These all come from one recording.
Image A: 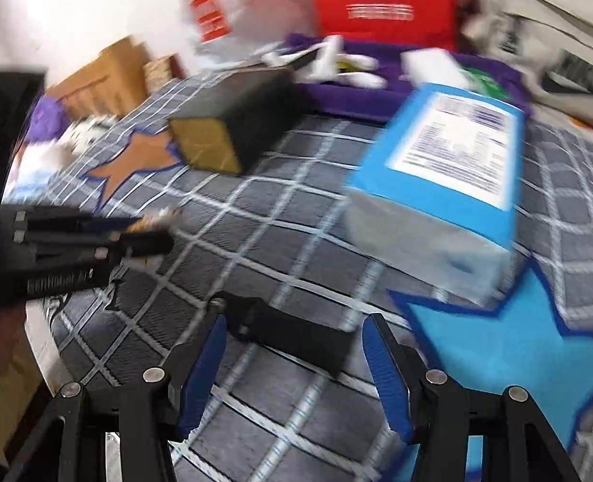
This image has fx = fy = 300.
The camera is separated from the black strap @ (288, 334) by 0.155 m.
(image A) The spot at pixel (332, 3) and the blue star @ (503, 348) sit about 0.504 m from each other.
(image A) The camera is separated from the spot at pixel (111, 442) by 0.119 m.
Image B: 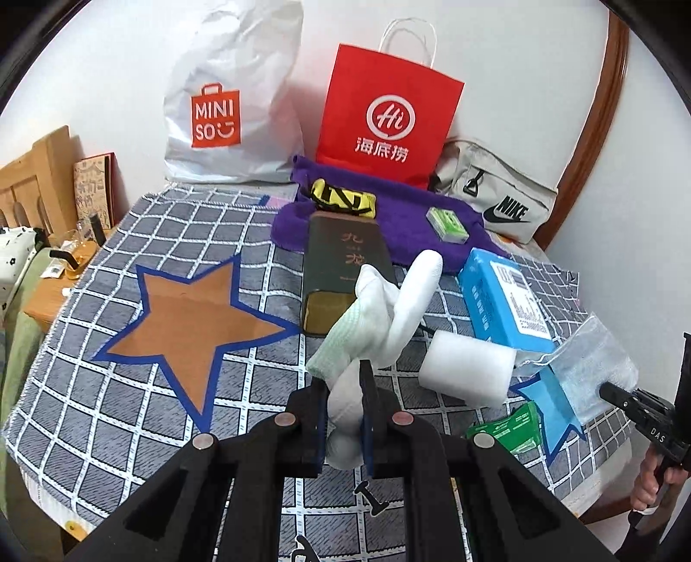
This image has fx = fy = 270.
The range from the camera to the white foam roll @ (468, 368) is 0.181 m.
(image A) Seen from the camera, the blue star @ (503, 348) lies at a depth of 0.121 m.
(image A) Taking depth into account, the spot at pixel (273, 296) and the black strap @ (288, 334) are 0.026 m apart.
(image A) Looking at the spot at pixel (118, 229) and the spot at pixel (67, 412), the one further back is the spot at pixel (118, 229).
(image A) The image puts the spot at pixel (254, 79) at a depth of 0.255 m.
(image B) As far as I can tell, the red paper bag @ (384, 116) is 0.368 m from the camera.
